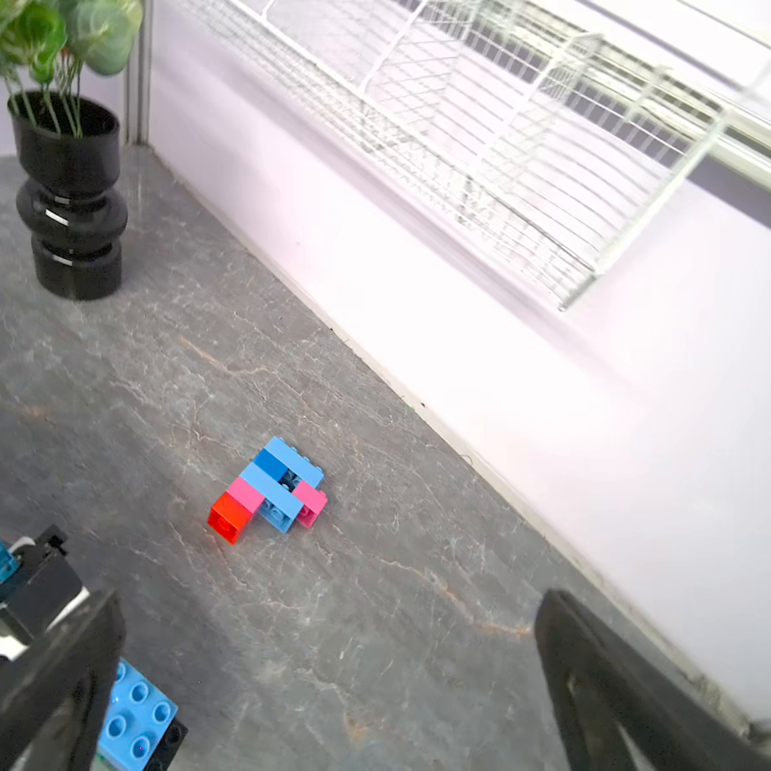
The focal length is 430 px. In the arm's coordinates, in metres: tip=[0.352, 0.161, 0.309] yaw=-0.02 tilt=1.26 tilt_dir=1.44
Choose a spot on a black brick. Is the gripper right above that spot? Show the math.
Black brick: at (173, 741)
Going straight down, the gripper lands at: (187, 764)
Offset right in the image: about -0.018 m
Offset up in the image: about 0.002 m
Image right, in the arm's axes = (cos(yaw), sin(yaw)) = (cos(-0.02), sin(-0.02)) = (1.000, -0.020)
Image up, in the arm's axes = (-sin(yaw), cos(yaw)) = (0.020, 1.000)
Move = offset right * image right + offset up * image up = -0.018 * (1.000, -0.020) + 0.002 * (0.020, 1.000) = (-0.018, 0.002) m
New position = tip + move = (0.352, 0.161) + (-0.018, 0.002) = (0.334, 0.163) m
Distance to move = sqrt((-0.018)^2 + 0.002^2) = 0.018 m
Lined up (within 0.02 m)? 0.018 < 0.02, so yes
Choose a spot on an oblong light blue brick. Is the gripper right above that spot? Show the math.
Oblong light blue brick: at (132, 721)
Going straight down, the gripper lands at: (187, 764)
Offset right in the image: about -0.040 m
Offset up in the image: about 0.007 m
Image right, in the arm's axes = (cos(yaw), sin(yaw)) = (cos(-0.02), sin(-0.02)) = (1.000, -0.020)
Image up, in the arm's axes = (-sin(yaw), cos(yaw)) = (0.020, 1.000)
Move = offset right * image right + offset up * image up = -0.040 * (1.000, -0.020) + 0.007 * (0.020, 1.000) = (-0.040, 0.008) m
New position = tip + move = (0.352, 0.161) + (-0.040, 0.008) = (0.312, 0.169) m
Distance to move = sqrt((-0.040)^2 + 0.008^2) = 0.041 m
Lined up (within 0.02 m)? 0.041 >= 0.02, so no
